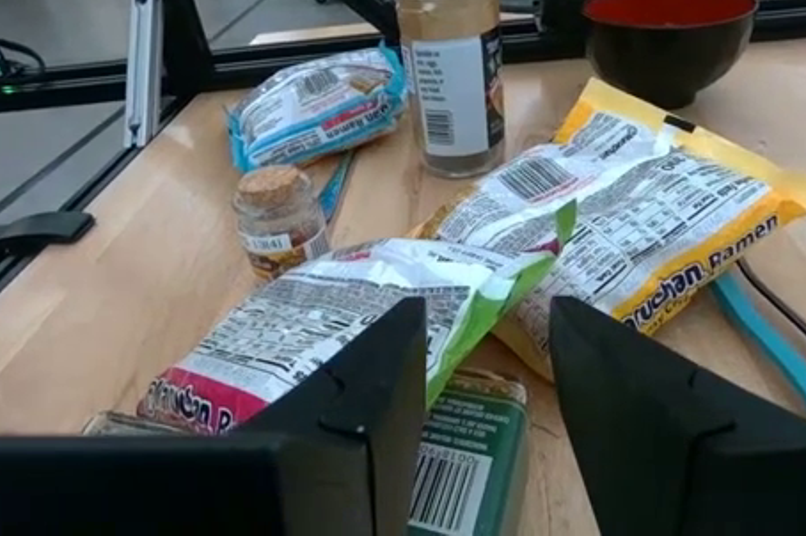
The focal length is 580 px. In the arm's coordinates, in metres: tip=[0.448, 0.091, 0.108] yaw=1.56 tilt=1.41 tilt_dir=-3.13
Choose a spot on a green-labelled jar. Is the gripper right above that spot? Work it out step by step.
Green-labelled jar: pixel (464, 457)
Where the gripper would land: (510, 519)
Gap right in the picture ≈ -0.010 m
Gap up in the picture ≈ 0.017 m
Picture right, in the arm's axes = (cos(yaw), sin(yaw)) = (cos(1.56), sin(1.56)) = (0.011, 1.000)
Picture up, in the arm's axes = (-sin(yaw), cos(yaw)) = (-1.000, 0.011)
Move = gap right · picture right + gap up · picture up = -0.010 · (0.011, 1.000) + 0.017 · (-1.000, 0.011) = (-0.017, -0.010) m
Goal = tip + move = (0.448, 0.091) + (-0.017, -0.010) = (0.431, 0.081) m
Distance to move = √((-0.017)² + (-0.010)²) = 0.01972 m
Lined up (within 0.02 m)? 0.01972 < 0.02, so yes
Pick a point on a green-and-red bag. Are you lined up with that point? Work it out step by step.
Green-and-red bag: pixel (341, 323)
Where the gripper would land: (510, 519)
Gap right in the picture ≈ -0.041 m
Gap up in the picture ≈ 0.046 m
Picture right, in the arm's axes = (cos(yaw), sin(yaw)) = (cos(1.56), sin(1.56)) = (0.011, 1.000)
Picture up, in the arm's axes = (-sin(yaw), cos(yaw)) = (-1.000, 0.011)
Move = gap right · picture right + gap up · picture up = -0.041 · (0.011, 1.000) + 0.046 · (-1.000, 0.011) = (-0.046, -0.040) m
Goal = tip + move = (0.448, 0.091) + (-0.046, -0.040) = (0.402, 0.051) m
Distance to move = √((-0.046)² + (-0.040)²) = 0.061 m
Lined up (within 0.02 m)? 0.061 ≥ 0.02, so no
